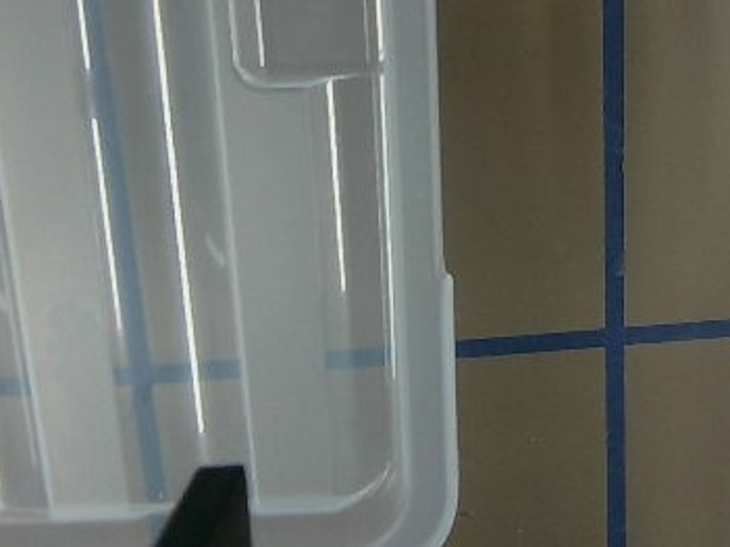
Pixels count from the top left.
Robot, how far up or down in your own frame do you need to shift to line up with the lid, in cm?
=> up: 3.5 cm
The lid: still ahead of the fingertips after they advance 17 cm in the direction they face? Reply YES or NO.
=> YES
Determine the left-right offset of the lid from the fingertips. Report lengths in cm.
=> left: 17.4 cm
